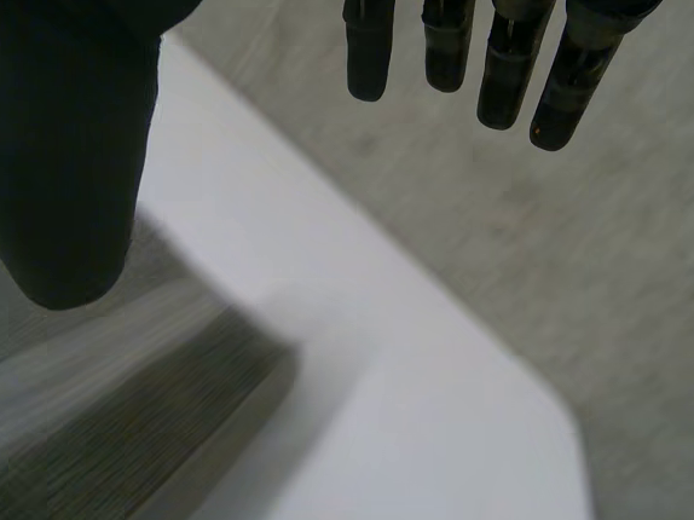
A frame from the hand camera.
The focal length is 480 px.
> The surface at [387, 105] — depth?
around 60.1 cm
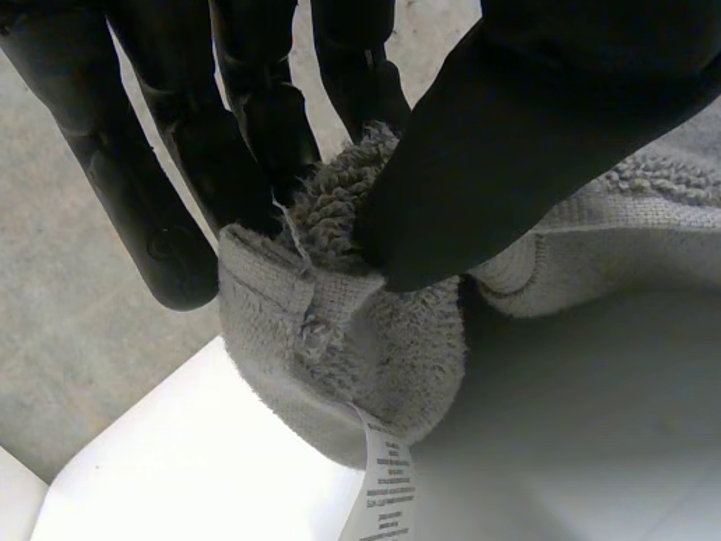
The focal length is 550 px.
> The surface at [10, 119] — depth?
around 55.7 cm
